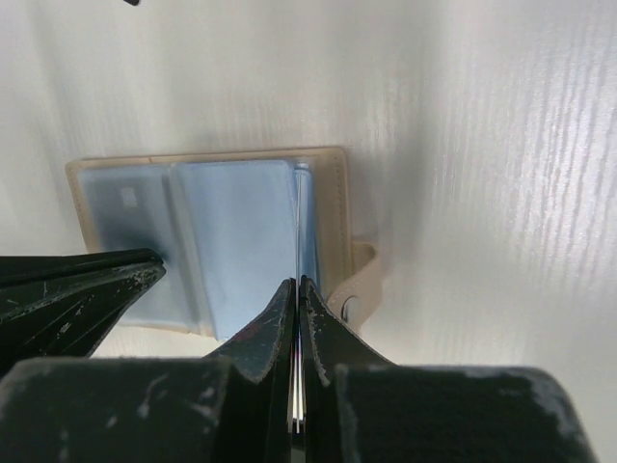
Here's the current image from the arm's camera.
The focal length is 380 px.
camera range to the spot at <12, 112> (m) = 0.22
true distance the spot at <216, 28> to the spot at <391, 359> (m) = 0.17
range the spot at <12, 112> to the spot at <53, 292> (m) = 0.13
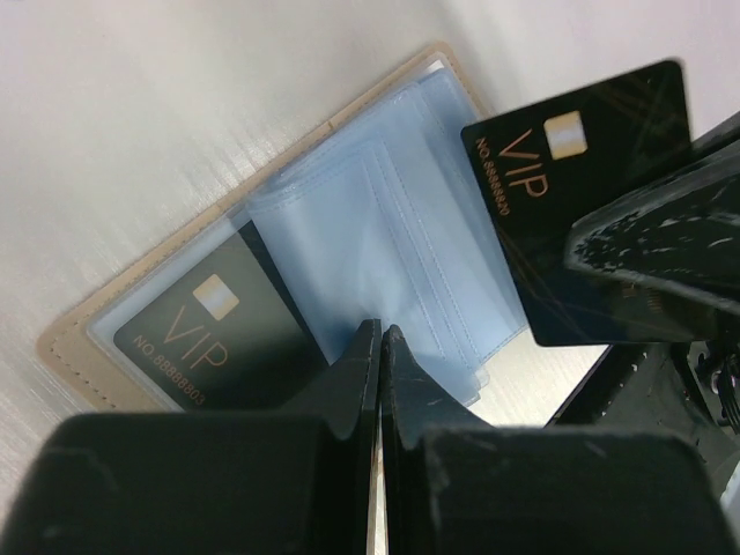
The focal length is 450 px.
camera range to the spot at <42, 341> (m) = 0.11
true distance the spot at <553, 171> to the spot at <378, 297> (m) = 0.06
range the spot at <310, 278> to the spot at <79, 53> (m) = 0.08
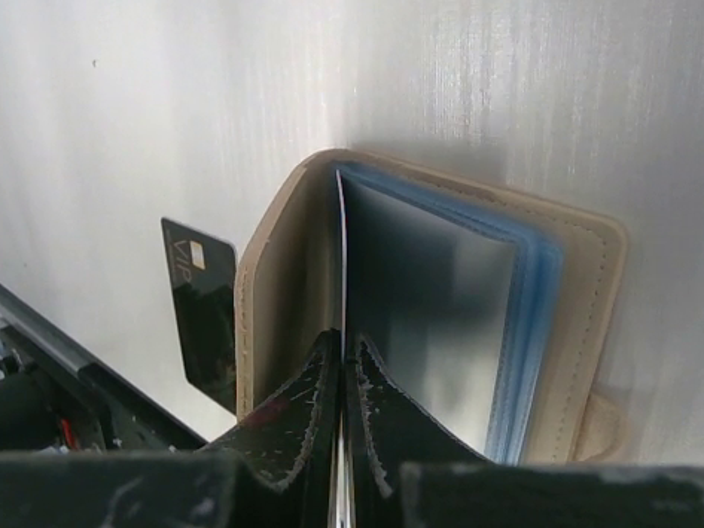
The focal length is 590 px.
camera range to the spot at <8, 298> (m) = 0.49
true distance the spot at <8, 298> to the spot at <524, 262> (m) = 0.49
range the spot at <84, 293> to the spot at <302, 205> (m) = 0.25
